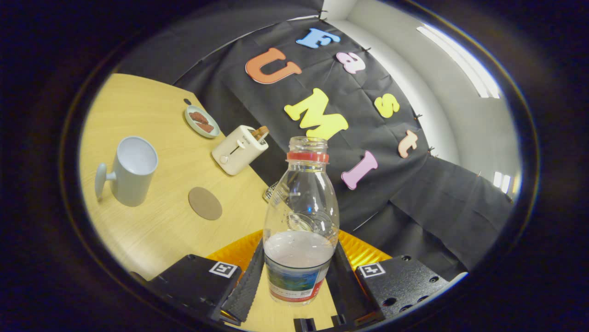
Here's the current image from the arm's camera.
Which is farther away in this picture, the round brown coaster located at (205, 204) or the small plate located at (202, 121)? The small plate.
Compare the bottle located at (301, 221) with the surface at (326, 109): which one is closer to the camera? The bottle located at (301, 221).
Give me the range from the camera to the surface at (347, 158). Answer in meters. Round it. Around 0.93 meters.
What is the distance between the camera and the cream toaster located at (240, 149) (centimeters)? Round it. Around 47 centimeters.
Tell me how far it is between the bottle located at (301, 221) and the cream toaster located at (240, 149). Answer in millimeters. Around 446 millimeters.
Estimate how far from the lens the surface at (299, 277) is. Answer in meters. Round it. Around 0.09 meters.
